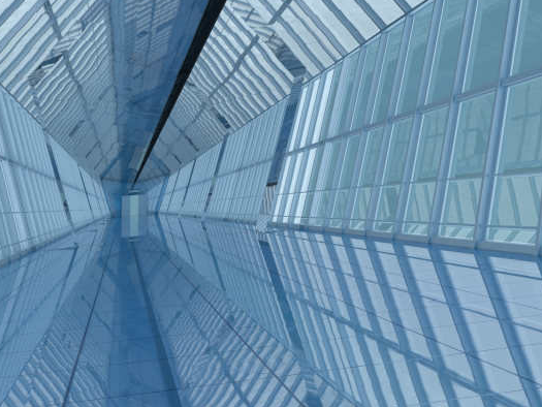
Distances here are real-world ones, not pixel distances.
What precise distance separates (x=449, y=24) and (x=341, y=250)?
2272 centimetres

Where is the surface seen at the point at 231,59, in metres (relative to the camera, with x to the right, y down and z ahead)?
(-0.89, -2.97, 19.12)

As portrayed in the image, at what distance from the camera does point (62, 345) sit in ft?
22.2

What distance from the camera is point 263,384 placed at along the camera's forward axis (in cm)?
478

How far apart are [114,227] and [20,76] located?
22678 millimetres

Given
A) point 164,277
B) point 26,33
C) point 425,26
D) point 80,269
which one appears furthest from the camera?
point 425,26

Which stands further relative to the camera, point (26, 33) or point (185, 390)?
point (26, 33)

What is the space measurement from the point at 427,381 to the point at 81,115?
29.3m

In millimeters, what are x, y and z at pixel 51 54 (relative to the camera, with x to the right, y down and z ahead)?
(-4749, -3128, 19371)

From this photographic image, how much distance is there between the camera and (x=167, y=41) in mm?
16020

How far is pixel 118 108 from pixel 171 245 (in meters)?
8.86

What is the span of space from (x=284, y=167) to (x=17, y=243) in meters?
7.09

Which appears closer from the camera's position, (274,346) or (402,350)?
(402,350)

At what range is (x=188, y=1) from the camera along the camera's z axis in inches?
497

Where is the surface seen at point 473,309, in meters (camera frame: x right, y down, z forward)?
(1.45, 0.72, 6.73)

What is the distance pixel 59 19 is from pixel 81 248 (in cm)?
920

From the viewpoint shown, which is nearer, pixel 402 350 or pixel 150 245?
pixel 402 350

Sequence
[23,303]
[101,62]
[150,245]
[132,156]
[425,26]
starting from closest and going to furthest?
[23,303] < [101,62] < [150,245] < [425,26] < [132,156]

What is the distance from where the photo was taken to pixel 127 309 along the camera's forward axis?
8.70m

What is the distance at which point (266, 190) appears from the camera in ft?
87.2

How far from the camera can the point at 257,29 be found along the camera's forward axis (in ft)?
51.9

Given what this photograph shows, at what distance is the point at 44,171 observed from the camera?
24.1 meters

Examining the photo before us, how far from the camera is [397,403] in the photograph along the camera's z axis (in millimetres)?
4120
